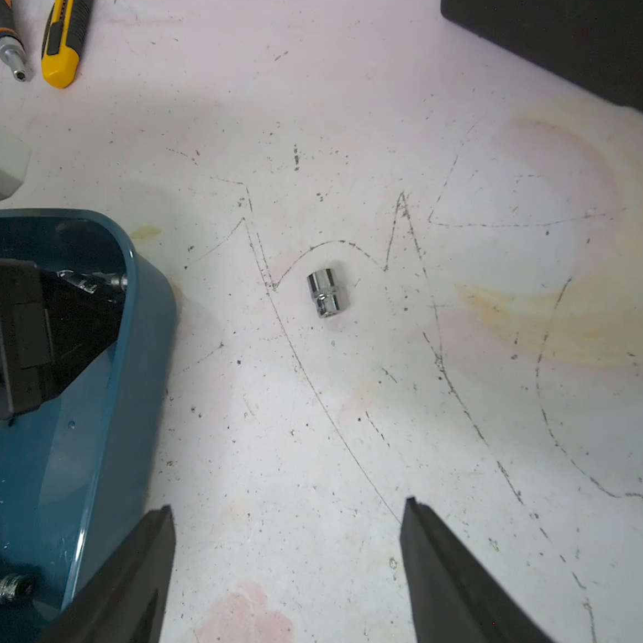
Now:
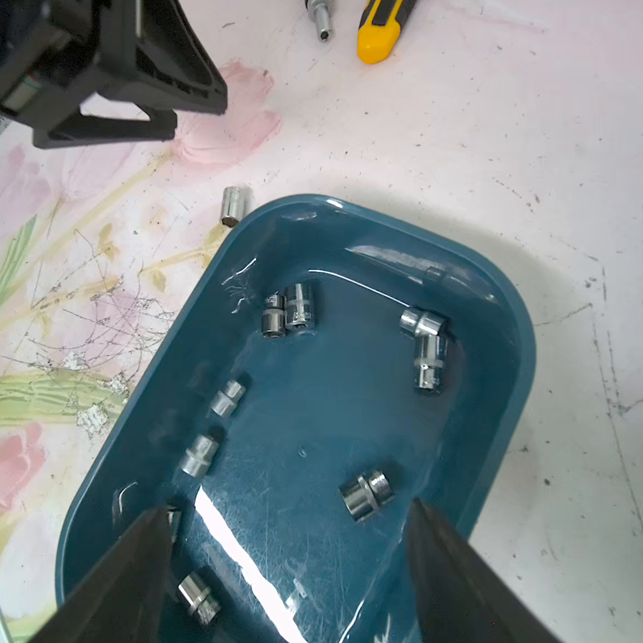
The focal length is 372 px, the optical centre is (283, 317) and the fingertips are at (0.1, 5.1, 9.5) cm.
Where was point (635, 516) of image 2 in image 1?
[294, 358]
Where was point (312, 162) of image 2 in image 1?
[37, 185]
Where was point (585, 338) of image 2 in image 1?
[245, 245]
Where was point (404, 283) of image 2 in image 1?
[95, 260]
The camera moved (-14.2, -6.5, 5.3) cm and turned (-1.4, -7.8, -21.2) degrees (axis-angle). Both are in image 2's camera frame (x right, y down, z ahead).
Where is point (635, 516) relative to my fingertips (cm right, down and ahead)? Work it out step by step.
Same point in image 1: (294, 358)
Lens distortion: small
Without the rotation = (294, 358) rotated by (1.4, 7.8, 21.2) degrees = (330, 360)
Disparity in x = 330 − 635 = -305 px
Pixels from centre = 330 − 283 = 47 px
Depth = (focal length × move right − pixels from centre × move ahead) / disparity = (372 × (-14.2) − 47 × 5.3) / (-305) = (-5282.4 − 249.1) / (-305) = -5531.5 / (-305) = 18.1 cm
Right of the camera ≈ 17.2 cm
Down from the camera ≈ 9.1 cm
Offset = (right, down, depth) − fingertips = (17.2, 9.1, 18.1) − (0.1, 5.1, 9.5) = (17.1, 4.0, 8.6) cm
Would closing now pinch that exact spot? no
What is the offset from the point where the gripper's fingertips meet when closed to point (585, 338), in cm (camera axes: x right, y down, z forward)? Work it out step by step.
Same point in image 1: (245, 245)
Lens distortion: small
Without the rotation = (245, 245) rotated by (1.4, 7.8, 21.2) degrees = (325, 236)
Disparity in x = 325 − 585 = -260 px
Pixels from centre = 325 − 283 = 42 px
Depth = (focal length × move right − pixels from centre × move ahead) / disparity = (372 × (-14.2) − 42 × 5.3) / (-260) = (-5282.4 − 222.6) / (-260) = -5505 / (-260) = 21.2 cm
Right of the camera = (x − centre x) × depth / focal length = (585 − 283) × 21.2 / 372 = 17.2 cm
Down from the camera = (y − centre y) × depth / focal length = (338 − 317) × 21.2 / 372 = 1.2 cm
Offset = (right, down, depth) − fingertips = (17.2, 1.2, 21.2) − (0.1, 5.1, 9.5) = (17.1, -3.9, 11.7) cm
Would closing now pinch that exact spot? no
